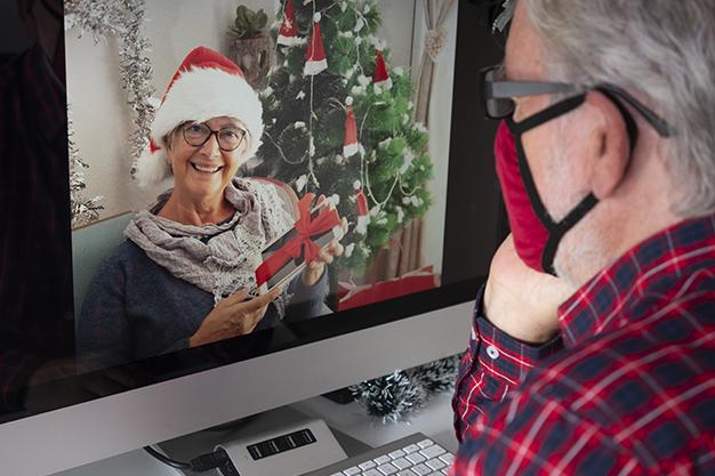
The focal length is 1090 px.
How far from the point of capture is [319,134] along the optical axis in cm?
119

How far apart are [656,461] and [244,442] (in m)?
0.70

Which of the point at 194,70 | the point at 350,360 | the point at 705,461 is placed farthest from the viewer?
the point at 350,360

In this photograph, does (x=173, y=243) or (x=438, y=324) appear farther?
(x=438, y=324)

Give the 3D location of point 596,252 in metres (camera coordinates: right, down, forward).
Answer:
(0.18, 0.01, 0.81)

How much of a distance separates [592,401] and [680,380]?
5cm

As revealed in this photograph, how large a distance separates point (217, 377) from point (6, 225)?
306 mm

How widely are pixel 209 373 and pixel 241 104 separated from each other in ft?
0.95

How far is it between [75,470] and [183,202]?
365mm

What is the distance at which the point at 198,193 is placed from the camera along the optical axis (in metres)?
1.10

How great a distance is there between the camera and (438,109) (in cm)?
130

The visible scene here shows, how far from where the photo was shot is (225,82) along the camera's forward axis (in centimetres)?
109

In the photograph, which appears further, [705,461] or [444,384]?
[444,384]

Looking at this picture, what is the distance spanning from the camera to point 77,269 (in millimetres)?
1033

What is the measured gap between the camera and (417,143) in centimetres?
129

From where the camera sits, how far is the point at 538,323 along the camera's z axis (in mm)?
1116

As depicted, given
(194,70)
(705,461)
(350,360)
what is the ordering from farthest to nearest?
(350,360) > (194,70) > (705,461)

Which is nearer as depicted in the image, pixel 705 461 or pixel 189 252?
pixel 705 461

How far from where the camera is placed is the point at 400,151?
4.17 feet

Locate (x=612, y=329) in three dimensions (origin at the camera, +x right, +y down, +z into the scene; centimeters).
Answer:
(16, 6, 71)

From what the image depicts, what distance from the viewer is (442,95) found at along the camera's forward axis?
1.30 meters

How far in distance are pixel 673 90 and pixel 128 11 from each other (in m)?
0.51

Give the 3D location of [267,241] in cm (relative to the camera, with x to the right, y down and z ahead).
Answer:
(-10, 0, 117)
